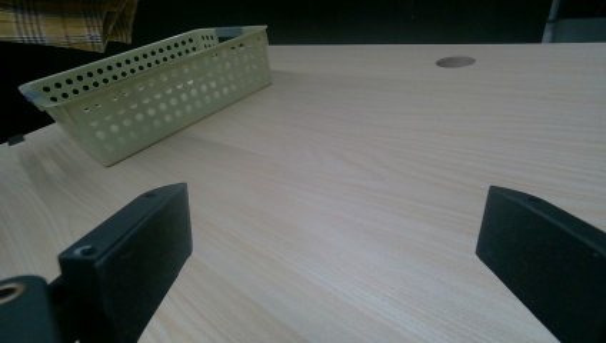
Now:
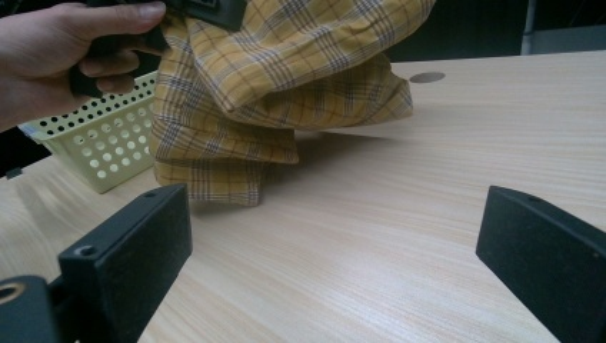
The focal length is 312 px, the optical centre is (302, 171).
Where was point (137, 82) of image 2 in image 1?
[146, 50]
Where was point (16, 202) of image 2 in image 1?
[18, 170]
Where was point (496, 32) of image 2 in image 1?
[518, 18]
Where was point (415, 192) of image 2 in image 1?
[449, 186]
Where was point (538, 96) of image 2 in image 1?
[581, 88]
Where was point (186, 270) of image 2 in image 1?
[200, 257]
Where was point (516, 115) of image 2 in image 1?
[558, 108]
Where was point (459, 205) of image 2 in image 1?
hidden
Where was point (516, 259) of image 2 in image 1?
on the gripper
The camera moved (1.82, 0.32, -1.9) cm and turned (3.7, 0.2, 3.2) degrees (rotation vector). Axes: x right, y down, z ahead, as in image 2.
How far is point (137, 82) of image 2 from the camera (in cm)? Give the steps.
Match in image 1: (146, 50)
Lens distortion: small
With the camera's turn undone = (146, 50) rotated by (-3.7, -0.2, -3.2) degrees = (142, 81)
Shift in x = 142 - 137 = 5 px, too small to triangulate
Estimated depth ~ 55.0 cm
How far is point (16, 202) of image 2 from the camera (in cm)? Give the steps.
Match in image 1: (18, 170)
Lens distortion: small
With the camera's turn undone = (18, 170) rotated by (-3.7, -0.2, -3.2) degrees = (16, 206)
Shift in y = 206 - 202 = 4 px, too small to triangulate
Estimated depth ~ 42.5 cm
